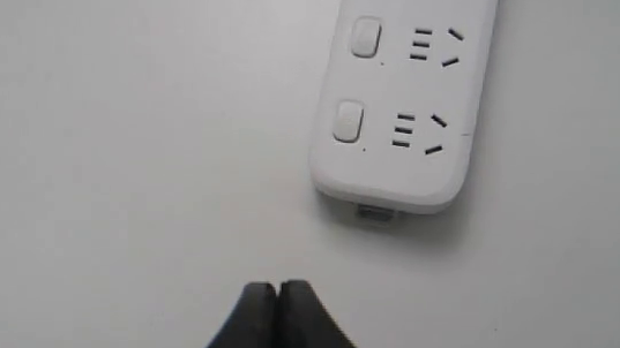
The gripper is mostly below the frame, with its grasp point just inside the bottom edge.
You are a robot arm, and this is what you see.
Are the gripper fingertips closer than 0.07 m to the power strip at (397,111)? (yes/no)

No

